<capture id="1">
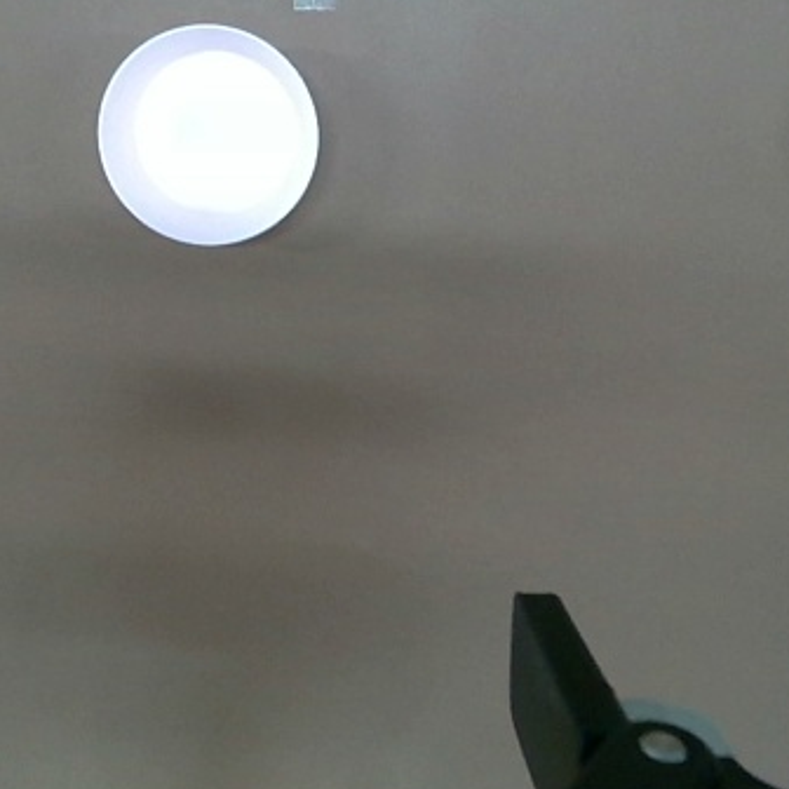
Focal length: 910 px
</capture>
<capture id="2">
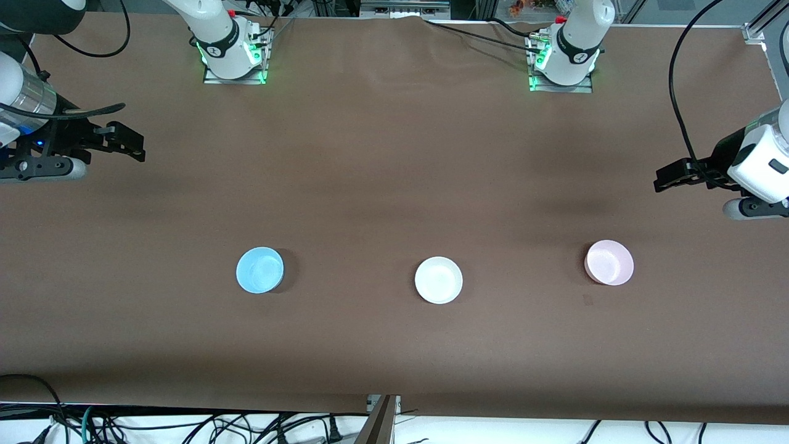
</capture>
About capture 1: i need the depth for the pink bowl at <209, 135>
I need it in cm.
53.8 cm or so.
